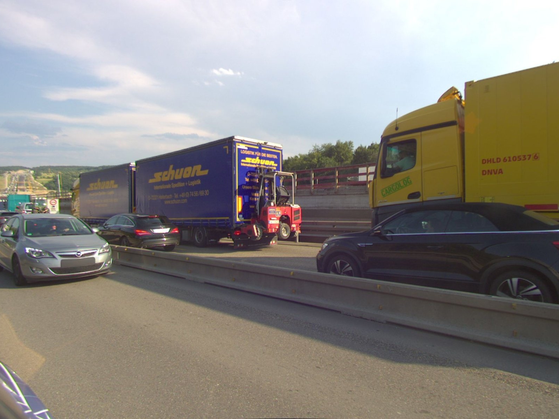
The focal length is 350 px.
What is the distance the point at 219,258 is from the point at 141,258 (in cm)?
265

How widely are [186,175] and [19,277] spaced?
762 centimetres

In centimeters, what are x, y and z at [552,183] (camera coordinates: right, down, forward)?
(488, -46, 611)

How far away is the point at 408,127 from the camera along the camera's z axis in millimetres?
7932

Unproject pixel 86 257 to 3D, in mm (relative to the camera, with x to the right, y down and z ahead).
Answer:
(-4431, 1069, 8116)

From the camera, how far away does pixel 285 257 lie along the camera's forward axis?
1096 centimetres

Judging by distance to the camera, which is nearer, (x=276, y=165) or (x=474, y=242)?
(x=474, y=242)

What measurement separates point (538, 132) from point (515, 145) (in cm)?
39

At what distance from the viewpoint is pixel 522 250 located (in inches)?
166

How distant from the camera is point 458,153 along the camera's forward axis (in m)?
7.19

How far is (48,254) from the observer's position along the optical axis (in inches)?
302

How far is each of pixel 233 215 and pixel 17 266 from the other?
639 centimetres

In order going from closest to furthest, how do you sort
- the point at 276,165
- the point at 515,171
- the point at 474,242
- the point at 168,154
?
the point at 474,242, the point at 515,171, the point at 276,165, the point at 168,154

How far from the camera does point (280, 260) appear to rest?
10.3m

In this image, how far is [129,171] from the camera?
720 inches

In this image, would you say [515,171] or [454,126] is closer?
[515,171]

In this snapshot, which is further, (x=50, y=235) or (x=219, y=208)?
(x=219, y=208)

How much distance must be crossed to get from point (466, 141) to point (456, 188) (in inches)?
37.1

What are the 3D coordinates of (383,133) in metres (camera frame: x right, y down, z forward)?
(2.53, -1.80, 8.44)

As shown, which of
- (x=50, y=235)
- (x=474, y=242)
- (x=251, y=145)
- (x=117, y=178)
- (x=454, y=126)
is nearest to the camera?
(x=474, y=242)

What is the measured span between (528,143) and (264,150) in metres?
9.05

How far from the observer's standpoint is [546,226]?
4196mm

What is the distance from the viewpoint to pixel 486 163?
682 centimetres
